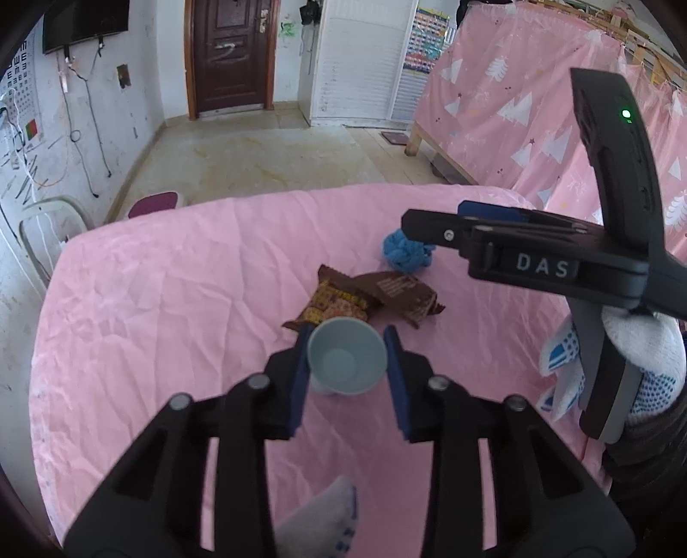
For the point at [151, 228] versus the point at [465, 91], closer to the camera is the point at [151, 228].
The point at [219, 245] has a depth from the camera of 0.18 m.
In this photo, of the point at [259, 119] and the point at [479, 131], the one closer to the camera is the point at [479, 131].
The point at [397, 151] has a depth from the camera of 1.97 m.
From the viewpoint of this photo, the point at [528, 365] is 0.15 m away.
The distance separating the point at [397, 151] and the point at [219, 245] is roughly 2.09 m.
